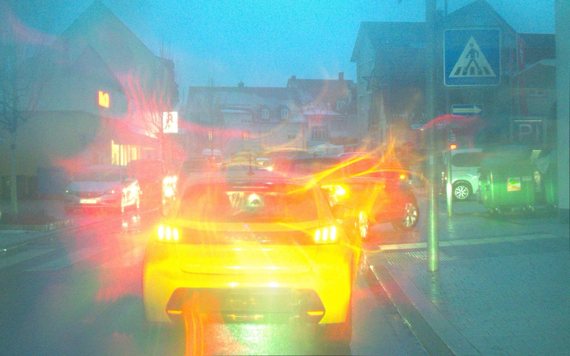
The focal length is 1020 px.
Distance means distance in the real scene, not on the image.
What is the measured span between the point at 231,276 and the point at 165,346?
73 cm

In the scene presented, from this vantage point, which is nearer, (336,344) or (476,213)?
(336,344)

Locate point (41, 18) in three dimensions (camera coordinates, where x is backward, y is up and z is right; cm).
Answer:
(-2405, 366, -571)

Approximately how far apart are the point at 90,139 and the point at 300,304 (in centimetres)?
3603

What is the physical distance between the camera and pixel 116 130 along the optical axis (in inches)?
1885

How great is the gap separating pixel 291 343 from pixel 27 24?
18862 millimetres

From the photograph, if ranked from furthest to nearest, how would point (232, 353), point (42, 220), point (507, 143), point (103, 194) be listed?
1. point (103, 194)
2. point (507, 143)
3. point (42, 220)
4. point (232, 353)

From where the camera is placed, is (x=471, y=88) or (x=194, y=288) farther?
(x=471, y=88)

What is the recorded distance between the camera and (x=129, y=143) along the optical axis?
48928mm

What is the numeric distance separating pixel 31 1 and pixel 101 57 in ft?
138

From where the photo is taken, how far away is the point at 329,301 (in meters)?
7.65

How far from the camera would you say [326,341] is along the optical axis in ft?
25.0

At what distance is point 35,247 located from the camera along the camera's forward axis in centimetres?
1972

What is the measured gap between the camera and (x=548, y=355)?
25.9ft

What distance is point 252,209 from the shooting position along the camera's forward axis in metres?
7.99

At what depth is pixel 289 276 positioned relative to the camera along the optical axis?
7.69m

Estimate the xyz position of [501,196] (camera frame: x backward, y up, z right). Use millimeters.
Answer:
(-24317, -517, 5220)

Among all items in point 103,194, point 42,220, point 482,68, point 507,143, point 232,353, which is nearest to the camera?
point 232,353

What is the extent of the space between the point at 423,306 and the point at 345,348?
10.6 ft

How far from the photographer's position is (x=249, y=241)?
25.2 ft

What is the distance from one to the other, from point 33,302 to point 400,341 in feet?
15.2

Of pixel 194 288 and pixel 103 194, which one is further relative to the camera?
pixel 103 194

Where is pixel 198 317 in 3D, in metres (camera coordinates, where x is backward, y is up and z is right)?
(-7.62, -1.06, -0.63)
